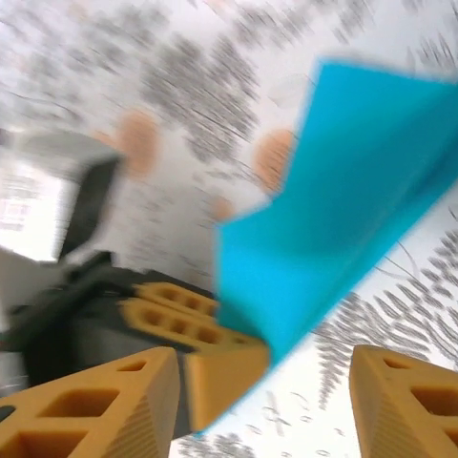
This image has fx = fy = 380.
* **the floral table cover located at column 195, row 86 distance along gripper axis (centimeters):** 13.8
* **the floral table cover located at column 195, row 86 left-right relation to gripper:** left
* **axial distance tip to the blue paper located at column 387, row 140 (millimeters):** 65
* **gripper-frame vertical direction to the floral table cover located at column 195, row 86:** up
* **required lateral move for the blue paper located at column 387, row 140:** right
